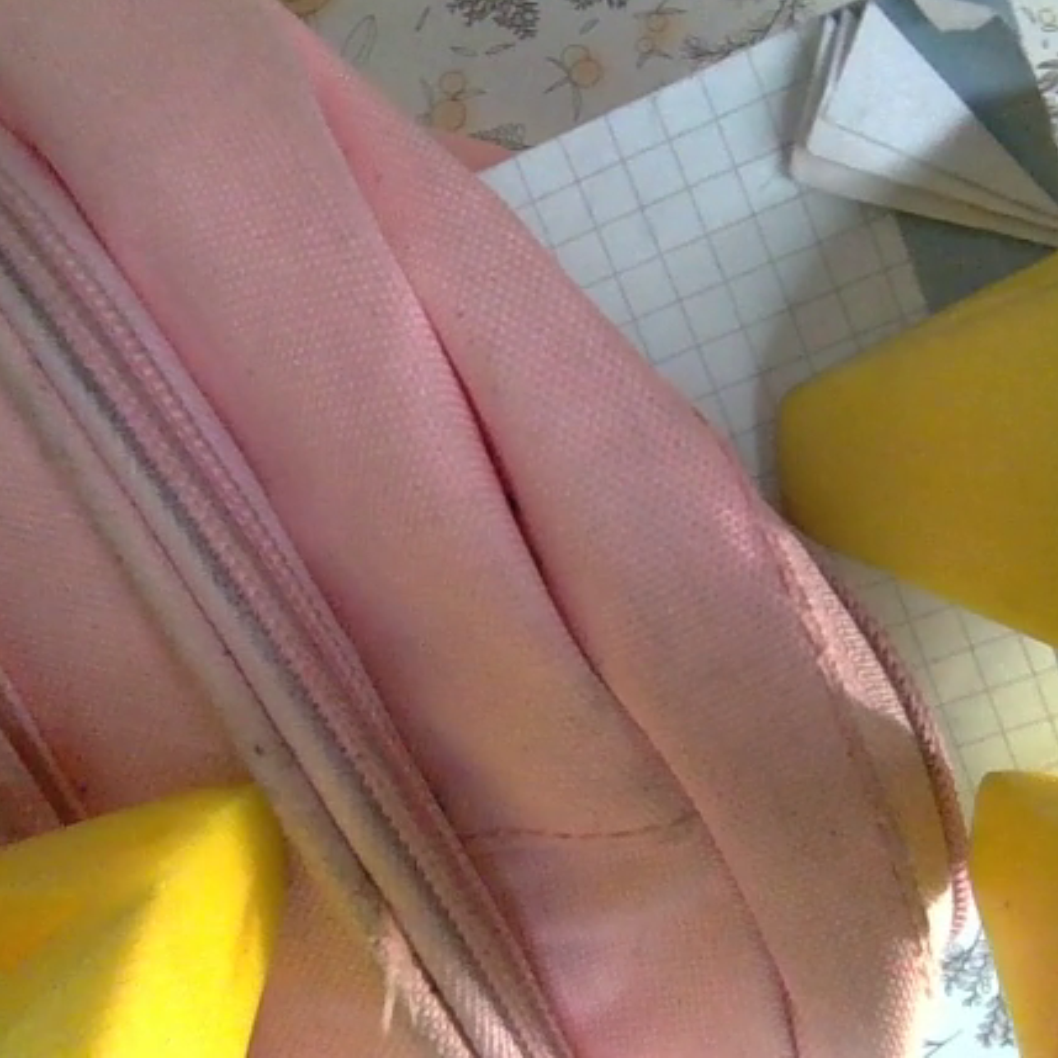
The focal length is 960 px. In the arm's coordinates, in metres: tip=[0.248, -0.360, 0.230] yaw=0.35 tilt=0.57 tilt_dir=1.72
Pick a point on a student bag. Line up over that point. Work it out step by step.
Student bag: pixel (304, 516)
Going straight down, the gripper lands at: (626, 819)
Offset right in the image ≈ -0.030 m
Offset up in the image ≈ 0.029 m
Image right, in the arm's axes = (cos(yaw), sin(yaw)) = (cos(0.35), sin(0.35)) = (0.939, 0.343)
Image up, in the arm's axes = (-sin(yaw), cos(yaw)) = (-0.343, 0.939)
Move = offset right * image right + offset up * image up = -0.030 * (0.939, 0.343) + 0.029 * (-0.343, 0.939) = (-0.038, 0.017) m
Target = tip + move = (0.248, -0.360) + (-0.038, 0.017) = (0.210, -0.343) m
Length of the move = sqrt((-0.038)^2 + 0.017^2) = 0.042 m
Already lined up (within 0.02 m)? 0.042 >= 0.02, so no
